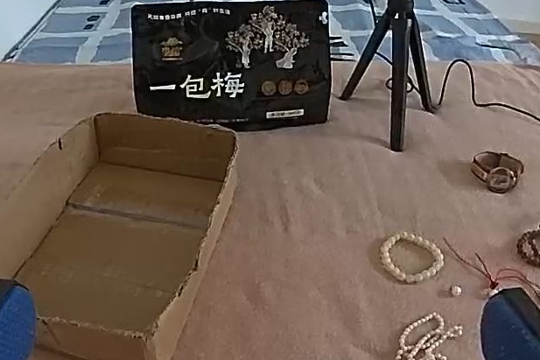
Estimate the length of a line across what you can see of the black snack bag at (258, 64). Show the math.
Actual span ≈ 23.5 cm
Edges: (133, 67), (330, 63)
Span in the image = √((330 - 133)² + (67 - 63)²) = 197 px
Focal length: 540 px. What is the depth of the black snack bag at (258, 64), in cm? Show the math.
Distance from the camera = focal length · actual span / span in the image = 540 · 23.5 / 197 = 64.4 cm
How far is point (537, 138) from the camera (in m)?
0.655
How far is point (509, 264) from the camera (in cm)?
45.9
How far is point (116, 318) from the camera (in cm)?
39.8
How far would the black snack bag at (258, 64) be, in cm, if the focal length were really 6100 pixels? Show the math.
Distance from the camera = focal length · actual span / span in the image = 6100 · 23.5 / 197 = 727.7 cm
